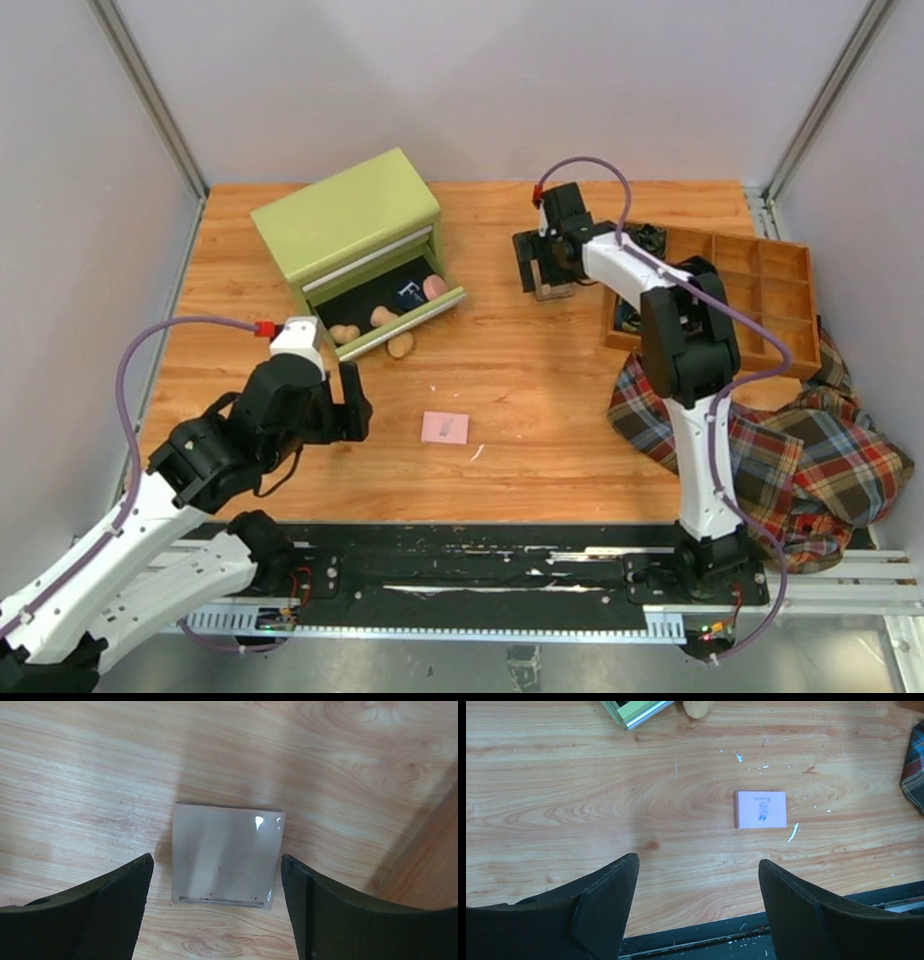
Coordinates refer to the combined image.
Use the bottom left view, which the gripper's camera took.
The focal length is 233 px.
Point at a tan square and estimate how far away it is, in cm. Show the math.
Position in the image: (227, 857)
Edge pixels: (172, 852), (277, 860)
Span in the image = sqrt((277 - 172)^2 + (860 - 852)^2) = 105 px
True span ≈ 6.6 cm
Depth = focal length * true span / span in the image = 233 * 6.6 / 105 = 14.6 cm
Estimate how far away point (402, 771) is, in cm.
14.2
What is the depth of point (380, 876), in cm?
16.0
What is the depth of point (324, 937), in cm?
8.5
